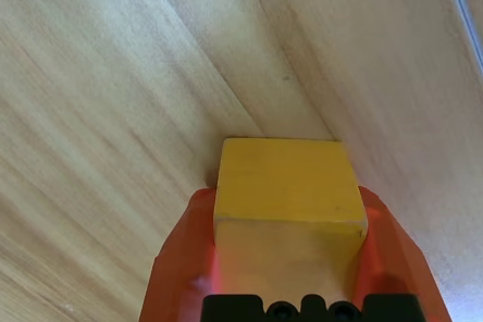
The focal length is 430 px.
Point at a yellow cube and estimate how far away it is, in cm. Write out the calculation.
Position in the image: (290, 220)
Opposite edges: (214, 222), (366, 222)
Size in pixels = 366 - 214 = 152 px
Real size ≈ 3.9 cm
Distance from the camera = focal length · real size / size in pixels = 430 · 3.9 / 152 = 11.0 cm
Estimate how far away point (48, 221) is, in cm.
15.6
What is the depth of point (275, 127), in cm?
13.4
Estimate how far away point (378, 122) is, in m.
0.13
